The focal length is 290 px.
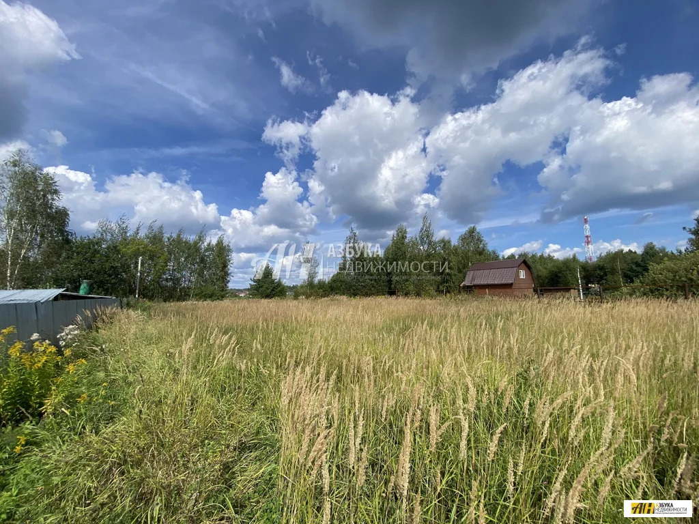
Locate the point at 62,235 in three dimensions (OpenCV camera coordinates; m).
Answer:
(-18.65, -1.71, 18.88)

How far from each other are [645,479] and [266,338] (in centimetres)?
472

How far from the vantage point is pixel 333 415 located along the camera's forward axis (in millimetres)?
2240

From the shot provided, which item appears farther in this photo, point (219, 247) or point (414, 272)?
point (219, 247)

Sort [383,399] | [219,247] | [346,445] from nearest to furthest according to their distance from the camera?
[346,445] → [383,399] → [219,247]

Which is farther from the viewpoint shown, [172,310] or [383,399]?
[172,310]

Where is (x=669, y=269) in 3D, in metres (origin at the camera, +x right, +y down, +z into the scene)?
(16.13, 0.36, 14.62)

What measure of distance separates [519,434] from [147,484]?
99.1 inches

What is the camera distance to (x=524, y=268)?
1344 inches

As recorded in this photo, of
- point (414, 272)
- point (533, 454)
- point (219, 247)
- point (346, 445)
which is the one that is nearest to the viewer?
point (533, 454)

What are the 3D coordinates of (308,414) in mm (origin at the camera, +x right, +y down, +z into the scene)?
(-221, 818, 1557)

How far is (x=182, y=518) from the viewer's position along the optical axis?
5.55 feet

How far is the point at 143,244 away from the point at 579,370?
26.8 m

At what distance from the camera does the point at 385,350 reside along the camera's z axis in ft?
13.0

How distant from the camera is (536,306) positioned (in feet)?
27.4

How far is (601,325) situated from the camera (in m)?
5.14

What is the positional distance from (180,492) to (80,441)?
47.0 inches

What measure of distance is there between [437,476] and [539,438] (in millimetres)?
733

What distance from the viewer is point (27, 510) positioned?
6.22 feet

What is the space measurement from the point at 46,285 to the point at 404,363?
77.7ft

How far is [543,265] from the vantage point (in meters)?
57.8

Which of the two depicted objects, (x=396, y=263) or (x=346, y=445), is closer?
(x=346, y=445)

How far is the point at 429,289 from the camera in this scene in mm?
23453
